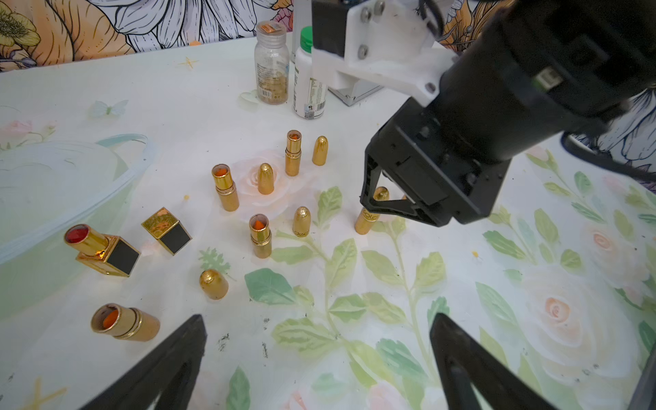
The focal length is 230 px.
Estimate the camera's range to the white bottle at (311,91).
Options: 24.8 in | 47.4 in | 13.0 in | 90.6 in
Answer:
13.0 in
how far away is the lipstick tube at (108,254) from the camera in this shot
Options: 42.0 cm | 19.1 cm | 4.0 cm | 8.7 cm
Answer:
19.1 cm
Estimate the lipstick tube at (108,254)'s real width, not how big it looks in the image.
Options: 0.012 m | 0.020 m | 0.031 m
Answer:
0.031 m
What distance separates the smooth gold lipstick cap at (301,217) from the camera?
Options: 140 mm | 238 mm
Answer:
238 mm
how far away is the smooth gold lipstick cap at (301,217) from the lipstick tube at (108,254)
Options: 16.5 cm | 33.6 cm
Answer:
16.5 cm
